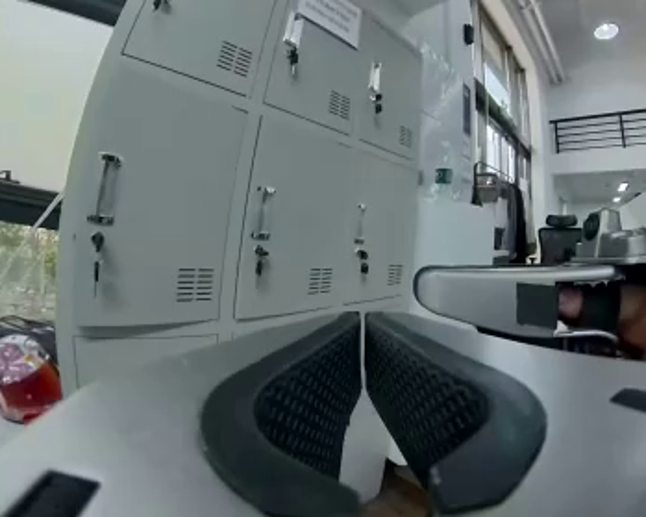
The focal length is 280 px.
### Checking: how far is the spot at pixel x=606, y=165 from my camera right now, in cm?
380.1

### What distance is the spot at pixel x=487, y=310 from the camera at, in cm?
12.6

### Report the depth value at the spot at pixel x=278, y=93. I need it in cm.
53.3

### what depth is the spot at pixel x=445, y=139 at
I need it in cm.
96.6

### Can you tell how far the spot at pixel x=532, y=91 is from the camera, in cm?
417.4

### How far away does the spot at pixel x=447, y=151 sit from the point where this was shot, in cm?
95.6

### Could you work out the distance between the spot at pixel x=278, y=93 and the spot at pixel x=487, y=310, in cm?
58.5

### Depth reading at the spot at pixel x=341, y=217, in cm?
70.0

